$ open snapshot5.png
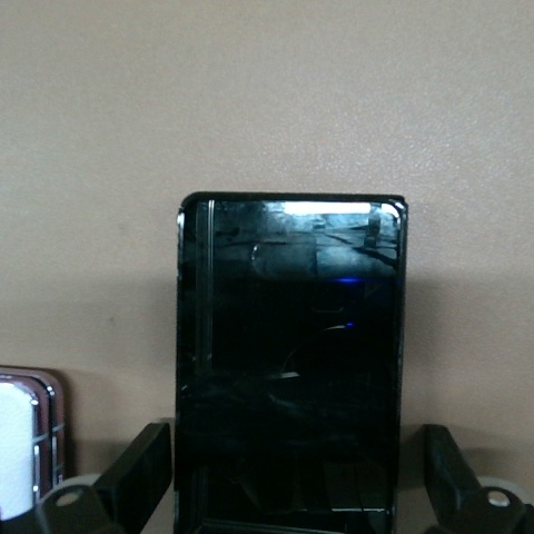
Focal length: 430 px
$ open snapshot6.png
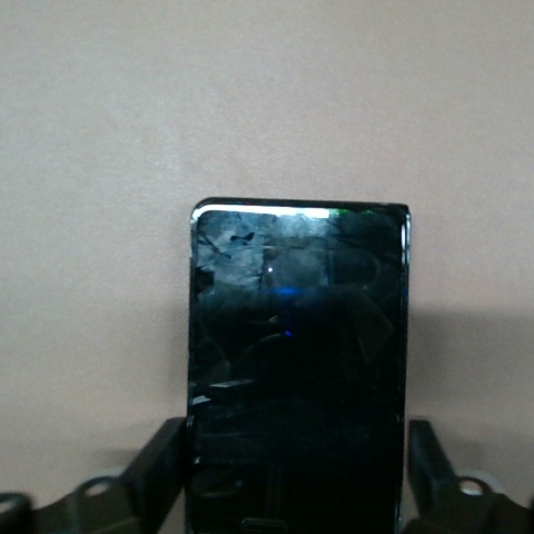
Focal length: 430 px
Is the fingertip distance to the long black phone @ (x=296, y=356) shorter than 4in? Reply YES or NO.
YES.

